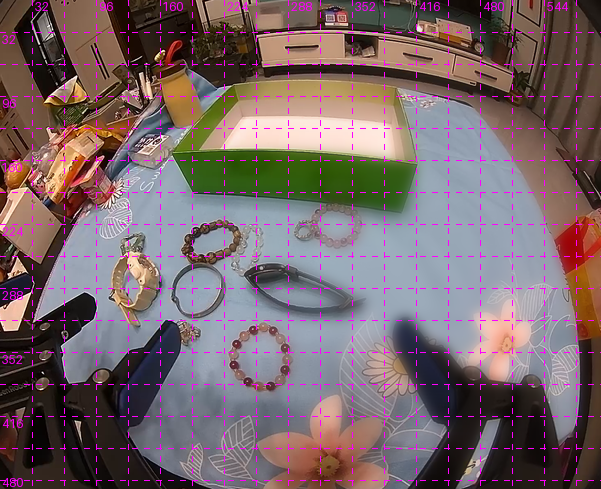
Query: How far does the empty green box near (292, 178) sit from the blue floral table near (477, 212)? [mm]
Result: 242 millimeters
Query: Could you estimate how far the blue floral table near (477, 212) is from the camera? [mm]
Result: 271 millimeters
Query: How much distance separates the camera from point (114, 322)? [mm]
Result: 224 millimeters
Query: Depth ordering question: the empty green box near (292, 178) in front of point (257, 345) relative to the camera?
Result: no
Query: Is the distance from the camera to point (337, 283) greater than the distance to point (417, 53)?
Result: no
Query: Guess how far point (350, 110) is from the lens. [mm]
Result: 373 millimeters
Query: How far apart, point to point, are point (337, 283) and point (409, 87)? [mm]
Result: 1813 millimeters
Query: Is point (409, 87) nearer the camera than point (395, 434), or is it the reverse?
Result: point (395, 434)
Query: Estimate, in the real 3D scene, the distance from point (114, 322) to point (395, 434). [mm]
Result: 309 millimeters
